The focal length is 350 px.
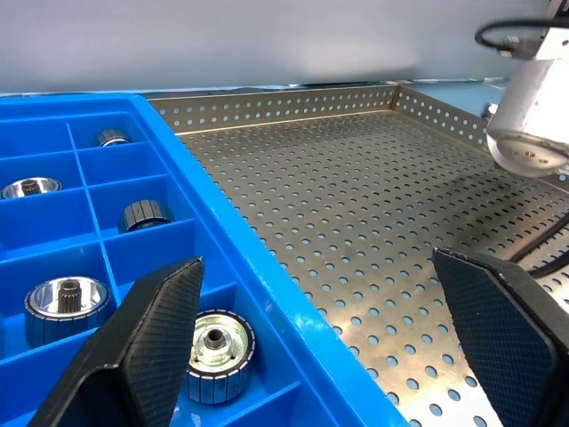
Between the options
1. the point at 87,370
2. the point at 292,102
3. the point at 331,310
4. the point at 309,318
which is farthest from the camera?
the point at 292,102

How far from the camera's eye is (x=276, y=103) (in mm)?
468

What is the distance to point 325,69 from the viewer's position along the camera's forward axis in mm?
606

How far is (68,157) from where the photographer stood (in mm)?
254

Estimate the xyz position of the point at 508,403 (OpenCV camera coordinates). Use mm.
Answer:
(46, 38, 71)

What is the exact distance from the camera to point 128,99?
0.316 metres

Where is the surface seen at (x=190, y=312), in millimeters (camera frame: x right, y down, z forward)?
(-25, 25, 92)

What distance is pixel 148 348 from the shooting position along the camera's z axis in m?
0.067

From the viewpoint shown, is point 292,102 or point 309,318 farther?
point 292,102

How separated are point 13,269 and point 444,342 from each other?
0.243m

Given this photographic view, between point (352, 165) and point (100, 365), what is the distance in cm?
37.0

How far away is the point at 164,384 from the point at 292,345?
0.070 m

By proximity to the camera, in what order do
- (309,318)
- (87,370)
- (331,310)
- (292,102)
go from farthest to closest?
(292,102), (331,310), (309,318), (87,370)

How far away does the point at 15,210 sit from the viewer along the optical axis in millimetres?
205

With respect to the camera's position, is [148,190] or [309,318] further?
[148,190]

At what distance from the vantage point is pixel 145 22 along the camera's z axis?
43.2 centimetres

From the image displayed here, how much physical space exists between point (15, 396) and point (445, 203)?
366 mm

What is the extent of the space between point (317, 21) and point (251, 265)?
0.512 meters

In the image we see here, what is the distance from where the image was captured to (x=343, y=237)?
289 mm

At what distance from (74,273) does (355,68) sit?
1.942 feet

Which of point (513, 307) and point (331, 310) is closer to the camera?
point (513, 307)

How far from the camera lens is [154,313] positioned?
0.071m

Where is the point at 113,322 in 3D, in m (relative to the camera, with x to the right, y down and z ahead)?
(-0.034, 0.021, 0.068)
